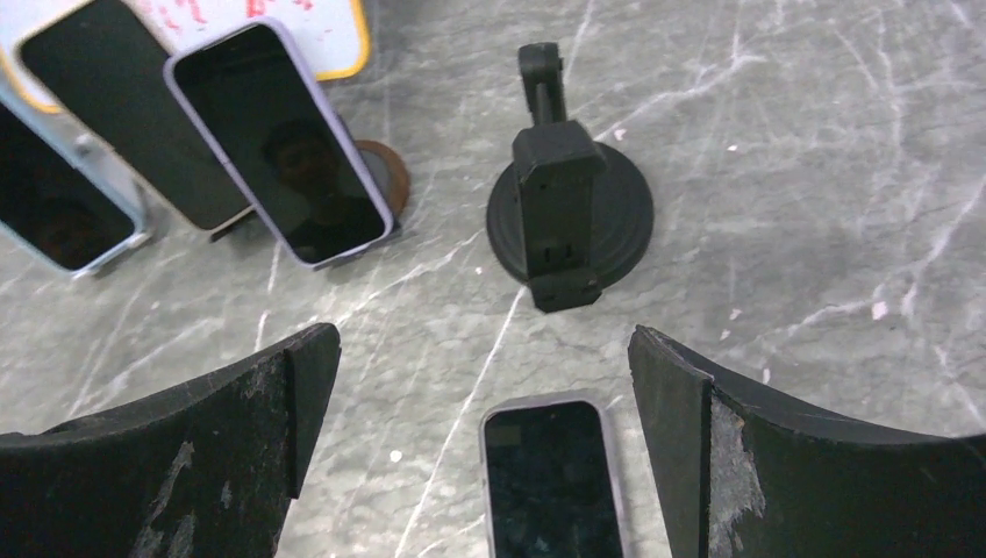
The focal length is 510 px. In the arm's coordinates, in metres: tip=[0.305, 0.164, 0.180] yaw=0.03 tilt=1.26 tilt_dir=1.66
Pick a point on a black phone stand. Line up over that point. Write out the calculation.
Black phone stand: at (567, 209)
Going straight down, the gripper lands at: (551, 410)
Gap right in the image ~ 0.026 m
Gap up in the image ~ 0.054 m
Image right, in the arm's axes = (cos(yaw), sin(yaw)) = (cos(0.03), sin(0.03)) = (1.000, 0.030)
Image up, in the arm's axes = (-sin(yaw), cos(yaw)) = (-0.030, 1.000)
Move = gap right * image right + gap up * image up = 0.026 * (1.000, 0.030) + 0.054 * (-0.030, 1.000) = (0.024, 0.055) m
Target = tip + move = (0.305, 0.164) + (0.024, 0.055) = (0.329, 0.219) m
Length of the move = sqrt(0.024**2 + 0.055**2) = 0.060 m
Lined up before the move (within 0.02 m)? 0.060 >= 0.02, so no
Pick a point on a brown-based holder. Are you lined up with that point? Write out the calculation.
Brown-based holder: at (390, 174)
Going straight down, the gripper lands at: (551, 410)
Gap right in the image ~ -0.114 m
Gap up in the image ~ 0.174 m
Image right, in the arm's axes = (cos(yaw), sin(yaw)) = (cos(0.03), sin(0.03)) = (1.000, 0.030)
Image up, in the arm's axes = (-sin(yaw), cos(yaw)) = (-0.030, 1.000)
Move = gap right * image right + gap up * image up = -0.114 * (1.000, 0.030) + 0.174 * (-0.030, 1.000) = (-0.119, 0.171) m
Target = tip + move = (0.305, 0.164) + (-0.119, 0.171) = (0.186, 0.335) m
Length of the move = sqrt((-0.119)**2 + 0.171**2) = 0.208 m
Lined up (within 0.02 m)? 0.208 >= 0.02, so no
